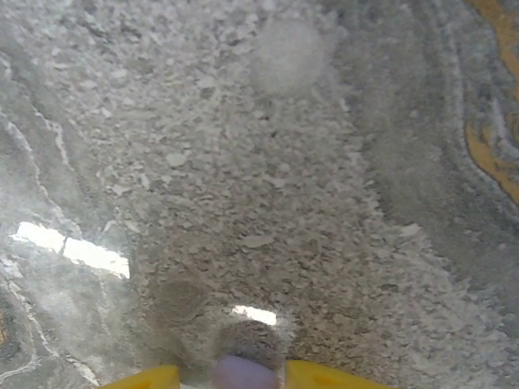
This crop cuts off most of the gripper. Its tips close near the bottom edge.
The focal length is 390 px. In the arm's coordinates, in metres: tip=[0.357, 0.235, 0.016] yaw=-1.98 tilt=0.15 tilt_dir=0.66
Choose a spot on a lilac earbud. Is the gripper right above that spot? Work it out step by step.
Lilac earbud: pixel (248, 387)
Going straight down, the gripper lands at: (230, 380)
Gap right in the picture: about 0.004 m
Gap up in the picture: about 0.000 m
Picture right, in the arm's axes = (cos(yaw), sin(yaw)) = (cos(-1.98), sin(-1.98)) = (-0.398, -0.917)
Picture up, in the arm's axes = (-sin(yaw), cos(yaw)) = (0.917, -0.398)
Move = gap right * picture right + gap up * picture up = 0.004 * (-0.398, -0.917) + 0.000 * (0.917, -0.398) = (-0.002, -0.004) m
Goal = tip + move = (0.357, 0.235) + (-0.002, -0.004) = (0.355, 0.231) m
Length of the move = sqrt((-0.002)^2 + (-0.004)^2) = 0.004 m
Lined up (within 0.02 m)? 0.004 < 0.02, so yes
